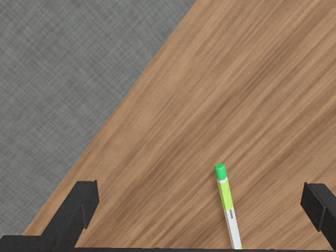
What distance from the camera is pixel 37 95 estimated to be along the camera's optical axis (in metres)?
0.231

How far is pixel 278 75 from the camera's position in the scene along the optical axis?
8.25 inches

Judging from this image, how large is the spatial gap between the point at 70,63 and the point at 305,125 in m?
0.200

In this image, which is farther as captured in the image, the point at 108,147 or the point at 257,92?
the point at 108,147

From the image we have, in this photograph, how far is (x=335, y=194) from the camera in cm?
24.5

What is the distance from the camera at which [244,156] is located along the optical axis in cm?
23.7

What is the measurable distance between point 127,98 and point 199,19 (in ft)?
0.277

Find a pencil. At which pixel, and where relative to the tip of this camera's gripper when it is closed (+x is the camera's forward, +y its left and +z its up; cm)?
(227,206), offset (10.5, -3.8, -3.9)

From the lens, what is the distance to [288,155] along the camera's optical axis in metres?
0.234

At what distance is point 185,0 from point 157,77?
2.39 inches

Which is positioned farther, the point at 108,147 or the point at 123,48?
the point at 108,147

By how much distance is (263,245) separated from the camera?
272 millimetres

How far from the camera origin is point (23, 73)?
225 mm

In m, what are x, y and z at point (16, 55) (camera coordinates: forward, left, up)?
(0.220, 0.120, 0.056)

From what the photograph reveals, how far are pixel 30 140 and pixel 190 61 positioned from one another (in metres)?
0.157

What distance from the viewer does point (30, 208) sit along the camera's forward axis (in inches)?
10.80

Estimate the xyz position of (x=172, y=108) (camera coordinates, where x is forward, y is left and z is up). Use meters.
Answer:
(0.226, -0.004, 0.014)
